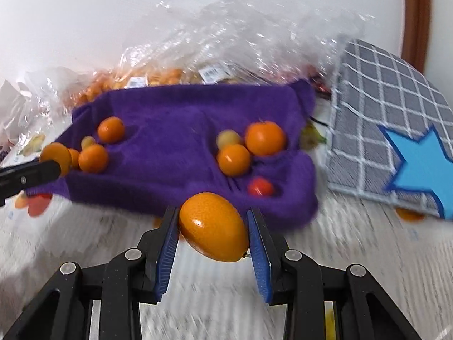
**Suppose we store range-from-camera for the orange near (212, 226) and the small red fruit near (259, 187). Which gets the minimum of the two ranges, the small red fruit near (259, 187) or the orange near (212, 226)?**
the orange

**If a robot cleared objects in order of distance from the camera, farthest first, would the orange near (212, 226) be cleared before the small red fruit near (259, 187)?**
no

